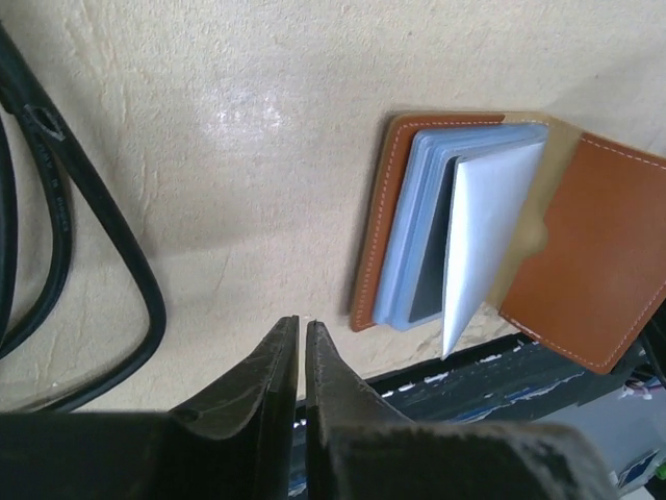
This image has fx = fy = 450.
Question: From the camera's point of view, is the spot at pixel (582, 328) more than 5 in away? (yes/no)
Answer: Yes

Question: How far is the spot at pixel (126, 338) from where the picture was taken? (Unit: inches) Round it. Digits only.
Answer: 7

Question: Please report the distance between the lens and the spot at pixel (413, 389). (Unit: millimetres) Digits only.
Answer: 286

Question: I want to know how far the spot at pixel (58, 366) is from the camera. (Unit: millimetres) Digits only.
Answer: 166

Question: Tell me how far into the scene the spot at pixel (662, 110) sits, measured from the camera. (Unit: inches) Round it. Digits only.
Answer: 9

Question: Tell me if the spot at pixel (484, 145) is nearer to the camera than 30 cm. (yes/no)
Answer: Yes

